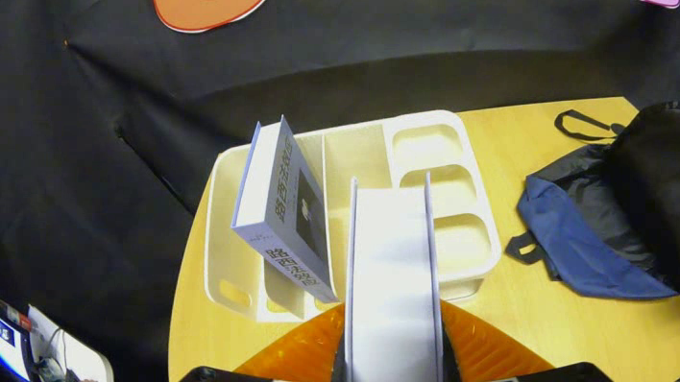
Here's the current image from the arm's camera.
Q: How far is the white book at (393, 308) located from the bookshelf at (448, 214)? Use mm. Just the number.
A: 222
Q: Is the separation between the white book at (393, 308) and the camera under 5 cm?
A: No
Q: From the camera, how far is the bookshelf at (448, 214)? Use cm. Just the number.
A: 31.4
